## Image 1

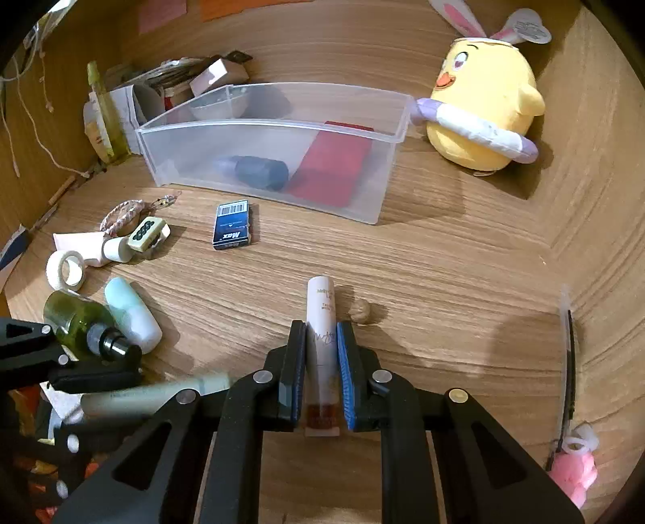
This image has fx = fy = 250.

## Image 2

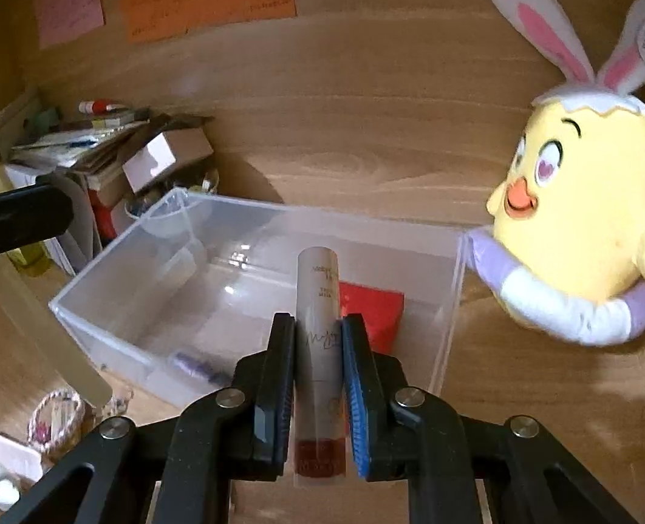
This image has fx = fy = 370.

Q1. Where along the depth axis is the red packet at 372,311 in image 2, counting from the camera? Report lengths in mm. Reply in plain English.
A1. The red packet at 372,311 in image 2 is at a depth of 261 millimetres.

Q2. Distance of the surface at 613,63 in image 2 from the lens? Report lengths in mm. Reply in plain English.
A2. Seen from the camera, the surface at 613,63 in image 2 lies at a depth of 172 millimetres.

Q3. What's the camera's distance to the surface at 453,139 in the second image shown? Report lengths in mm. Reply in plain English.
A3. From where the picture was taken, the surface at 453,139 in the second image shown is about 317 millimetres away.

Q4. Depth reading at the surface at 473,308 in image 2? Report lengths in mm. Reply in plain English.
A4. The distance between the lens and the surface at 473,308 in image 2 is 288 millimetres.

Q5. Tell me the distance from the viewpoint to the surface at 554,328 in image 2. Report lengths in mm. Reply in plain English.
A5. The camera depth at the surface at 554,328 in image 2 is 182 millimetres.

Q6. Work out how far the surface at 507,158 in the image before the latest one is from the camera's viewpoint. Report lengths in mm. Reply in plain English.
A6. The photo places the surface at 507,158 in the image before the latest one at a depth of 192 millimetres.

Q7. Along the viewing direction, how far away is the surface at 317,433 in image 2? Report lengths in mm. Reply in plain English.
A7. The depth of the surface at 317,433 in image 2 is 98 millimetres.

